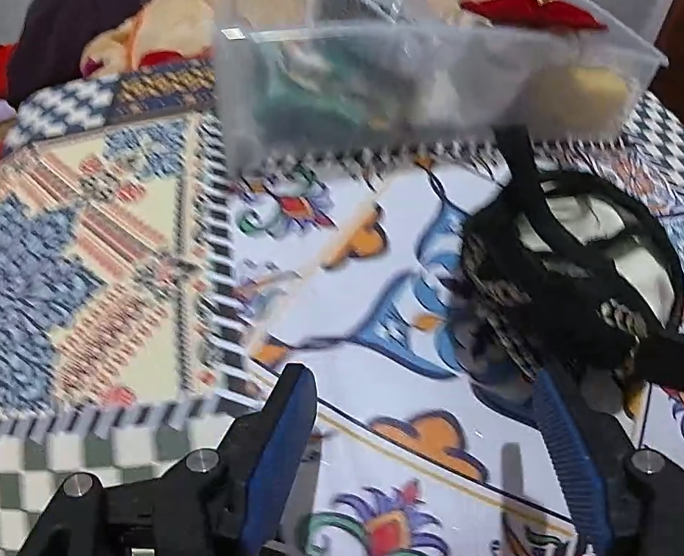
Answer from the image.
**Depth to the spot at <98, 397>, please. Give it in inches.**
5.8 in.

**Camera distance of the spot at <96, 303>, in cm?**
17.1 cm.

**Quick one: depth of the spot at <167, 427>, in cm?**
14.2 cm.

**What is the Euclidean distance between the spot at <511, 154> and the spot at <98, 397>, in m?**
0.165 m.

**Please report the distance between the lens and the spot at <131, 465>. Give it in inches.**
5.2 in.

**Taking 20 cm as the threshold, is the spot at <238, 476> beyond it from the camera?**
No.

